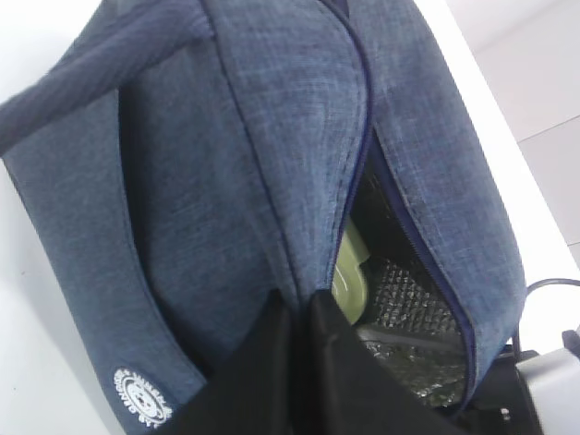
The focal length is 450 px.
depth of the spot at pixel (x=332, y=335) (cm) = 9.2
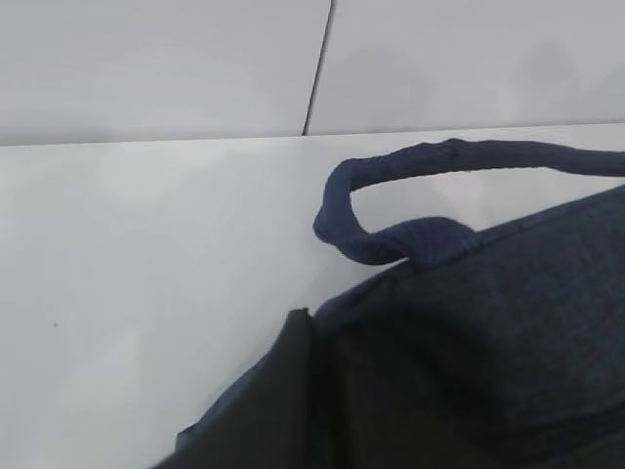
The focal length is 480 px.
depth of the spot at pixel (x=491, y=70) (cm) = 39.9
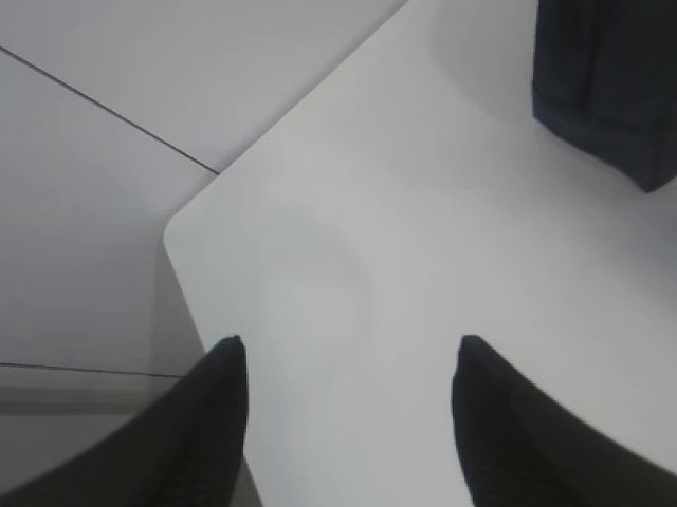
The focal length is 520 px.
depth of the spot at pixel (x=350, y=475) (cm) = 44.4
